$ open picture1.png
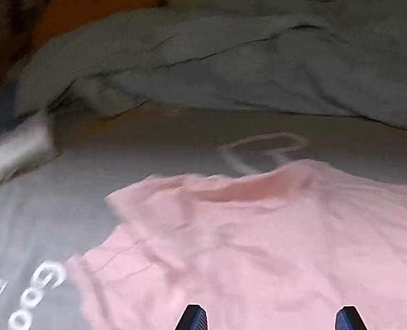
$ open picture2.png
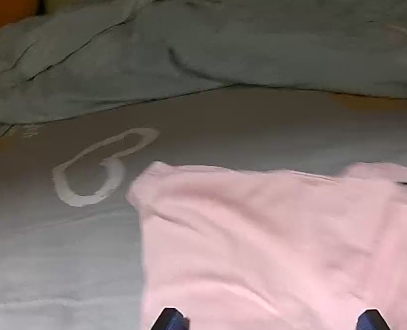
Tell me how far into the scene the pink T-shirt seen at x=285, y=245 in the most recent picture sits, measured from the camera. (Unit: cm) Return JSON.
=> {"answer_cm": 11.9}
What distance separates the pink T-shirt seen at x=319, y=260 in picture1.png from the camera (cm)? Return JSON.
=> {"answer_cm": 20.1}
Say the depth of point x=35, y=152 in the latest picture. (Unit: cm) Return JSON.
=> {"answer_cm": 36.7}
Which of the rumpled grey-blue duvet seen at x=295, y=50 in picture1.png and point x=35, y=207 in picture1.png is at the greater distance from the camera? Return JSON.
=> {"answer": "rumpled grey-blue duvet seen at x=295, y=50 in picture1.png"}
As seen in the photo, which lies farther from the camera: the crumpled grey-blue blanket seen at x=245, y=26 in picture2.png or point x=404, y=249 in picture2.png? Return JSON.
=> {"answer": "crumpled grey-blue blanket seen at x=245, y=26 in picture2.png"}
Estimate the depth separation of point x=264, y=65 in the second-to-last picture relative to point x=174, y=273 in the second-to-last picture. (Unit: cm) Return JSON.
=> {"answer_cm": 33.4}
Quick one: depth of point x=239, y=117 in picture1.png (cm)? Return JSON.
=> {"answer_cm": 50.6}
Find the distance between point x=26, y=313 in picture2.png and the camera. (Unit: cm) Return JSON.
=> {"answer_cm": 14.7}
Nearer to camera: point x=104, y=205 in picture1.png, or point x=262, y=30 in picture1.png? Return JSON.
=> {"answer": "point x=104, y=205 in picture1.png"}
